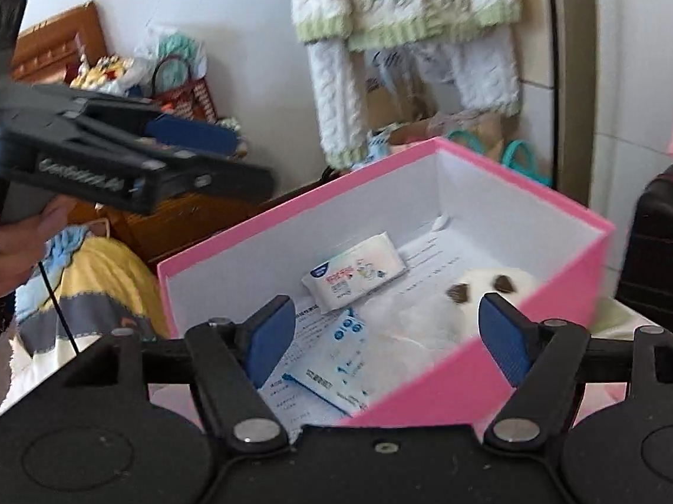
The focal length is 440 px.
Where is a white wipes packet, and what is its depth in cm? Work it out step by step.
Pixel: (355, 271)
Opposite edges: (312, 297), (397, 249)
Size in the image = √((397 − 312)² + (297 − 249)²) = 98 px
Physical size ≈ 9.1 cm
Distance from the camera = focal length × physical size / size in the image = 440 × 9.1 / 98 = 40.9 cm
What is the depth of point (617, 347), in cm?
8.5
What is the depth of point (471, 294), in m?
0.31
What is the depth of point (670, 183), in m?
0.70
